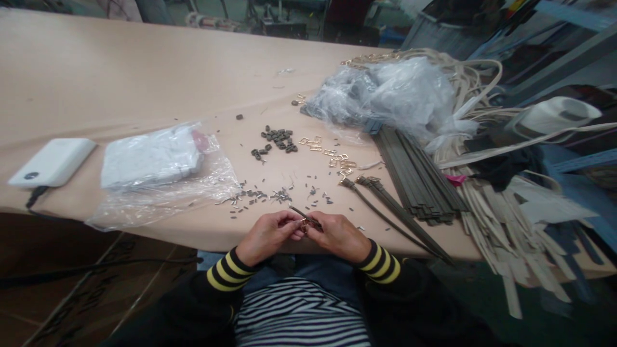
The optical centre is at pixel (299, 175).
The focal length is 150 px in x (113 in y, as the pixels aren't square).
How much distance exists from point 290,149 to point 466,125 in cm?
43.3

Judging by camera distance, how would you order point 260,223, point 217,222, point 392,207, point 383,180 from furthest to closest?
point 383,180
point 392,207
point 217,222
point 260,223

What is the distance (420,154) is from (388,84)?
0.795ft

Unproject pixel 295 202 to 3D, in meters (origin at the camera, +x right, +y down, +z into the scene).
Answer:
(-0.008, 0.073, 0.314)

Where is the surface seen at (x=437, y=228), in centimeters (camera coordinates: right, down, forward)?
(27.5, 13.7, 30.2)

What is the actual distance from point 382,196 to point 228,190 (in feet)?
1.070

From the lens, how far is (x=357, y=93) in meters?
0.400

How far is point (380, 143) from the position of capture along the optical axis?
0.410 meters

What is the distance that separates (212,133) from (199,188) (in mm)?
209

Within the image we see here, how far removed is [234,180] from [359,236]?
0.274 meters

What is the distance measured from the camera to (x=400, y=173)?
0.352 meters

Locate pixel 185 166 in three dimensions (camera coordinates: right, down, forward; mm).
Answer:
(-226, -26, 304)

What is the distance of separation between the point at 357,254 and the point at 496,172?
341mm

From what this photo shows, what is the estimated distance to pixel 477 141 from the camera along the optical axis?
33.6cm

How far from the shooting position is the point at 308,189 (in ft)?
1.088

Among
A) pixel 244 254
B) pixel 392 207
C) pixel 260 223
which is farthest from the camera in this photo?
pixel 392 207

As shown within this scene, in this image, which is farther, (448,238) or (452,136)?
(452,136)

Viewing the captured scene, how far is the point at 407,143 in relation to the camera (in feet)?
1.268

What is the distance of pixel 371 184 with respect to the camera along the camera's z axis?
13.09 inches

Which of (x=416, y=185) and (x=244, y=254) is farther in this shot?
(x=416, y=185)

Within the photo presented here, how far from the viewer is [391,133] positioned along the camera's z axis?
0.414 m

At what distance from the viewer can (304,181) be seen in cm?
34.1

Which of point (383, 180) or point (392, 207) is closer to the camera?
point (392, 207)
